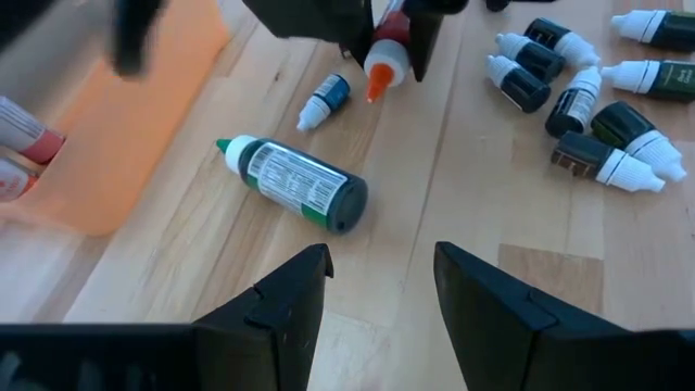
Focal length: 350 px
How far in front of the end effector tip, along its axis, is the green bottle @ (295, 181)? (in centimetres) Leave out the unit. 9.1
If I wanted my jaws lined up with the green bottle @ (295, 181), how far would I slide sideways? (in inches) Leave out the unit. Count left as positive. 1.6
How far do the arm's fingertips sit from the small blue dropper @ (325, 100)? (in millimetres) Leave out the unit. 167
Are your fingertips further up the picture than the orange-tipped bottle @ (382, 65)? no
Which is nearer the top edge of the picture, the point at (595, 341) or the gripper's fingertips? the gripper's fingertips
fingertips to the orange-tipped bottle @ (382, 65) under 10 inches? yes
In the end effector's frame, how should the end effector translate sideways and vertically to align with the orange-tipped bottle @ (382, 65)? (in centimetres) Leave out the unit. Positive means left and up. -1.0, 5.9
